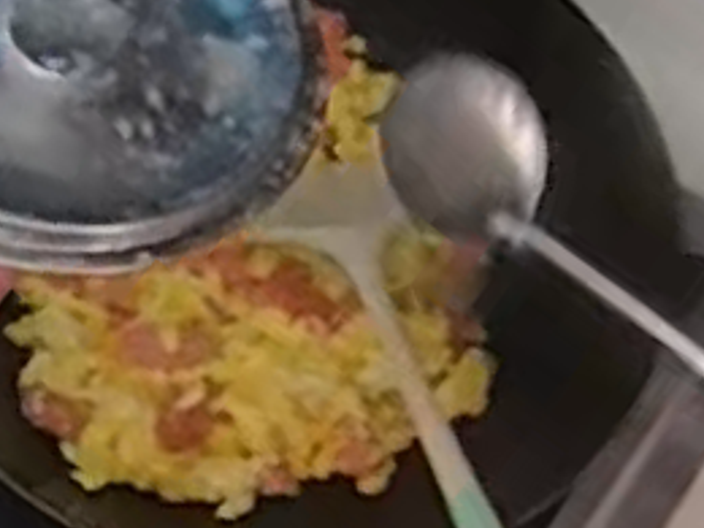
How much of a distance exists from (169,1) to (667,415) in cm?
34.6

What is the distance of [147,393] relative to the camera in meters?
0.604

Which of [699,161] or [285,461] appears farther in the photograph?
[699,161]

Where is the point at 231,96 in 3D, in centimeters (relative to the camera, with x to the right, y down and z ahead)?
(-3.5, -4.9, 44.3)

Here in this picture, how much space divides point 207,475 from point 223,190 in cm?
20.8

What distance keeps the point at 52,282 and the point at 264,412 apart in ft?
0.340

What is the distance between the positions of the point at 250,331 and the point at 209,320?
1.8 centimetres

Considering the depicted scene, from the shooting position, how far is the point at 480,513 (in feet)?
1.700

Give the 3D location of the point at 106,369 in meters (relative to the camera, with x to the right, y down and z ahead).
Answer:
(-0.098, 0.043, 0.608)

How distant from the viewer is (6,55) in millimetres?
430

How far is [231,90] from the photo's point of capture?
0.444 meters

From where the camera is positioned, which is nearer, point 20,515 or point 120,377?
point 120,377

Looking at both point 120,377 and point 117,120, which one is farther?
point 120,377

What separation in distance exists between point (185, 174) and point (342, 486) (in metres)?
0.221

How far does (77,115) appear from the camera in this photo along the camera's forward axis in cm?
42.5

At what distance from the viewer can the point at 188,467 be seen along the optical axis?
0.602 metres

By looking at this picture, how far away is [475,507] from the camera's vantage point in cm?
51.9

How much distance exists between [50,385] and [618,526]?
26.1 centimetres

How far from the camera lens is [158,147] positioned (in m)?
0.428

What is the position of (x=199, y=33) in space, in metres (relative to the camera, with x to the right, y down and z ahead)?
(-0.046, -0.069, 0.452)

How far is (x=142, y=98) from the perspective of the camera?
0.433 meters

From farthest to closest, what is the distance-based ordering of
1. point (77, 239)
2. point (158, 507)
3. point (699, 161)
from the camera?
point (699, 161)
point (158, 507)
point (77, 239)

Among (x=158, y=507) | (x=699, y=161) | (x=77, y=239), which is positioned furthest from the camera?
(x=699, y=161)
